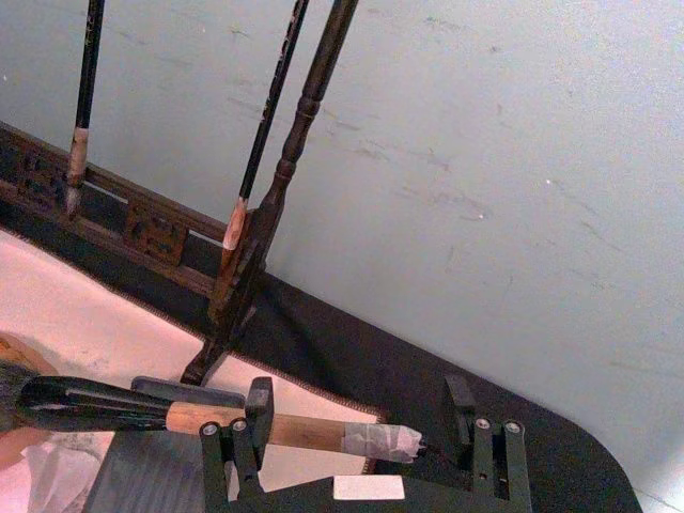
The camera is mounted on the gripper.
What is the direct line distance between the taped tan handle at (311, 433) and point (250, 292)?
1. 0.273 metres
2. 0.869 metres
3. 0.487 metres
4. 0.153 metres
4
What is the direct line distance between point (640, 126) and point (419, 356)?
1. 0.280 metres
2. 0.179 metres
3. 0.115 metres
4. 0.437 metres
1
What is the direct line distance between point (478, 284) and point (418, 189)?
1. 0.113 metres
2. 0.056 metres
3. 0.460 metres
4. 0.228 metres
1
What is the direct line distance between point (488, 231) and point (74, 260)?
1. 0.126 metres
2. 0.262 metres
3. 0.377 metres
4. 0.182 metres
3
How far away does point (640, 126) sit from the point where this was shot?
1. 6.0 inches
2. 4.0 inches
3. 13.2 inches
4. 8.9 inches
3
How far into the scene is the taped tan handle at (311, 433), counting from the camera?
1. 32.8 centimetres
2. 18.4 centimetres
2
